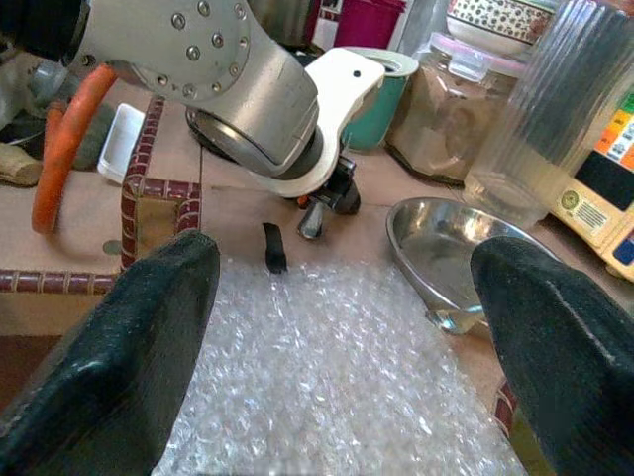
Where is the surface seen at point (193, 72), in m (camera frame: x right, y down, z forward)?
(-0.052, -0.067, 0.166)

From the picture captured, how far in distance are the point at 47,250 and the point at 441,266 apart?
1.179 ft

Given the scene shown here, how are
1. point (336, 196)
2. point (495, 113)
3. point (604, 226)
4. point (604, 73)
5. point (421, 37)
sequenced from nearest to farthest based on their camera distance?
point (336, 196), point (604, 73), point (604, 226), point (495, 113), point (421, 37)

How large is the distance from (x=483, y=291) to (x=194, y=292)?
2.62 inches

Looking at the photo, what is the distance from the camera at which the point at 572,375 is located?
6.4 centimetres

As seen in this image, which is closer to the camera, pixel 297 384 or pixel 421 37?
pixel 297 384

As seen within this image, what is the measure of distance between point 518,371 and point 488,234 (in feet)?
0.962

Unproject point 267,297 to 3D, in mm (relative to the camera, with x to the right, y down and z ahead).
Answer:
(-28, 37, 226)

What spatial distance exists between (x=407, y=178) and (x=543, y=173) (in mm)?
137

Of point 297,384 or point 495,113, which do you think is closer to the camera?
point 297,384

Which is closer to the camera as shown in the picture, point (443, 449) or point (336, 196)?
point (443, 449)

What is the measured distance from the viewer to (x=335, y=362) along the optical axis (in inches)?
7.84

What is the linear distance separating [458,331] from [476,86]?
0.270 meters

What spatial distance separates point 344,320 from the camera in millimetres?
225

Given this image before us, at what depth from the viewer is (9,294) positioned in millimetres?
337

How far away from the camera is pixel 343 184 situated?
283 millimetres

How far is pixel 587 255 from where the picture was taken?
0.402m

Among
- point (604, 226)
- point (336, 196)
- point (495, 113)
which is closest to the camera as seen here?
point (336, 196)

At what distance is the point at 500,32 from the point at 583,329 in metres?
0.405

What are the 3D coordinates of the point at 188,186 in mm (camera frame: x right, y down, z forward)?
(-106, -38, 329)

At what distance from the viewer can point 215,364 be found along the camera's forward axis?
0.600ft

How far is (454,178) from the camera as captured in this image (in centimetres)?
45.7

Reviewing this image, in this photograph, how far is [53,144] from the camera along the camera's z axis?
0.300 metres
